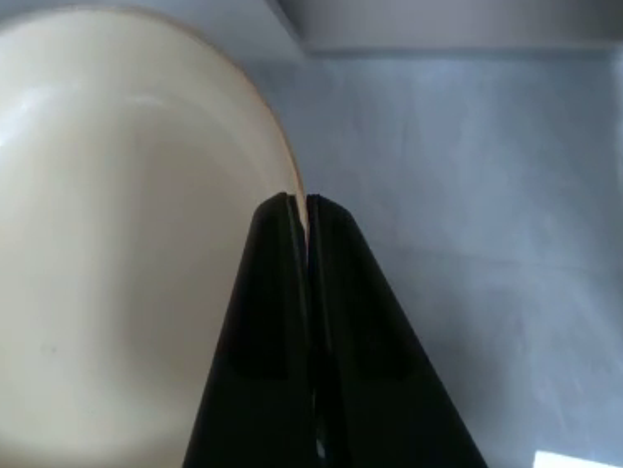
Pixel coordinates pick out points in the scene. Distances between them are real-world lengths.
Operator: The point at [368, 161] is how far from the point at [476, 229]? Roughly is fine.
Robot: 0.17 metres.
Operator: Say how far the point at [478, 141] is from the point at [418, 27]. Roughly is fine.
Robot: 0.18 metres.
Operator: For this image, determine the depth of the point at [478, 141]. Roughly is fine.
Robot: 0.75 metres.
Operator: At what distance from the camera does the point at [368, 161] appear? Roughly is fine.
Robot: 0.79 metres.
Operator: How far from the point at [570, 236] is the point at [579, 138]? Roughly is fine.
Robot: 0.12 metres.
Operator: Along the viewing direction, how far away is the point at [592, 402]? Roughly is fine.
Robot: 0.69 metres.
